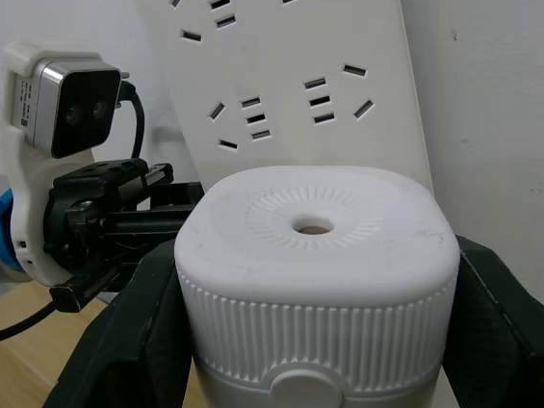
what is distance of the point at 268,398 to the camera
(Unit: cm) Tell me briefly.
The camera is separated from the point at 268,398 by 6.9 cm.
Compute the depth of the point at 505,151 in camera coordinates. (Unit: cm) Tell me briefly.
The point at 505,151 sits 15.4 cm from the camera.
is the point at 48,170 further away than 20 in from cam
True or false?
false
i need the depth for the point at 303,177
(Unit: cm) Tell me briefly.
From the viewpoint of this photo, the point at 303,177 is 10.1 cm away.
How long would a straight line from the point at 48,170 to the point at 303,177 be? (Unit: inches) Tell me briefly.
The distance from the point at 48,170 to the point at 303,177 is 5.1 in.
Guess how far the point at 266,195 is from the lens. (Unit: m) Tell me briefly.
The distance from the camera to the point at 266,195 is 0.095 m.
